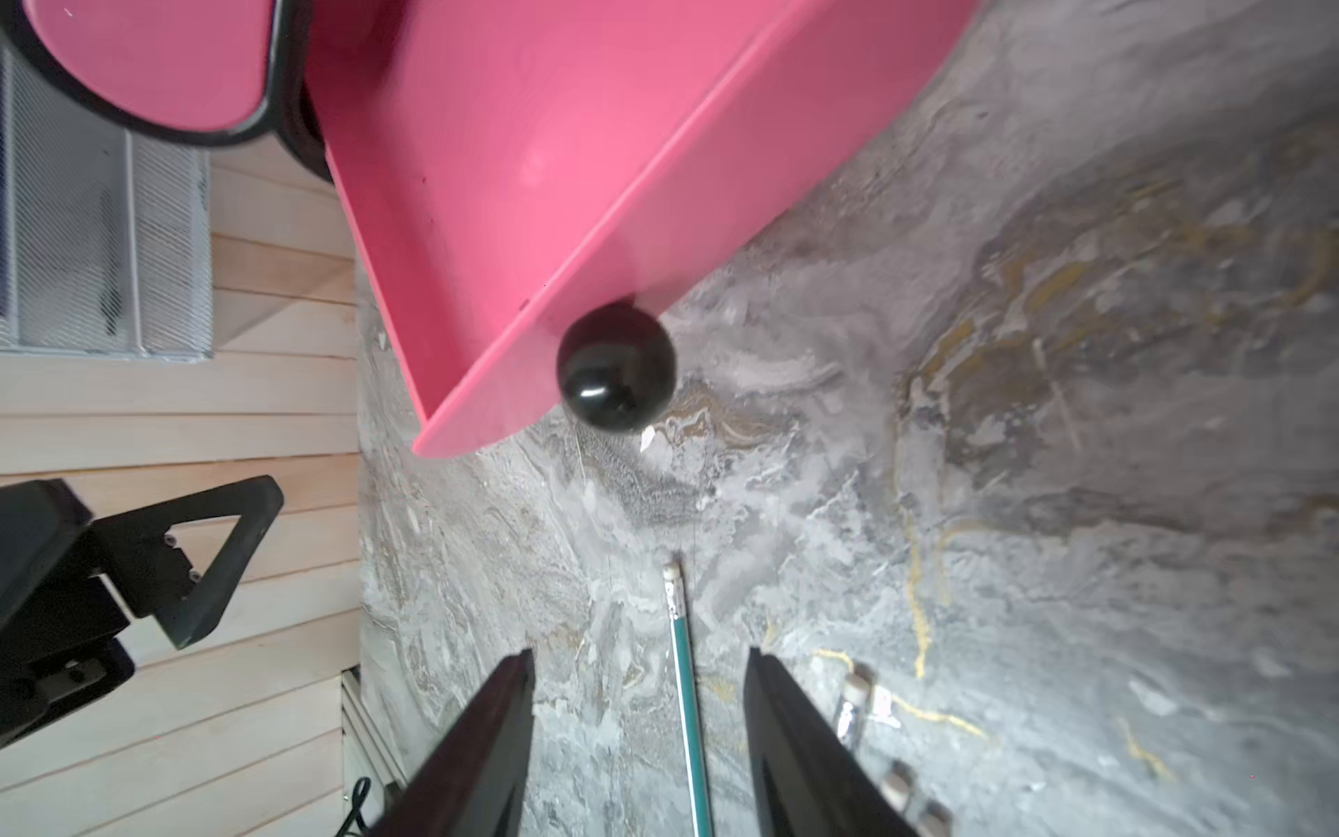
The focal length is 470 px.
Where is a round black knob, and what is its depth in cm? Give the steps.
Position in the image: (616, 350)
Edge pixels: (557, 367), (675, 367)
Span in pixels = 675 − 557 = 118 px
Real span ≈ 2.8 cm
Distance from the camera = focal length × real span ÷ span in pixels = 470 × 2.8 ÷ 118 = 11.2 cm
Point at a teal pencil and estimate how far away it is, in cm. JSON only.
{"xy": [699, 800], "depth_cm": 18.8}
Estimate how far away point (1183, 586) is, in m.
0.098
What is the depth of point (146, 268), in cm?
43.6
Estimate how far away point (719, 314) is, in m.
0.182
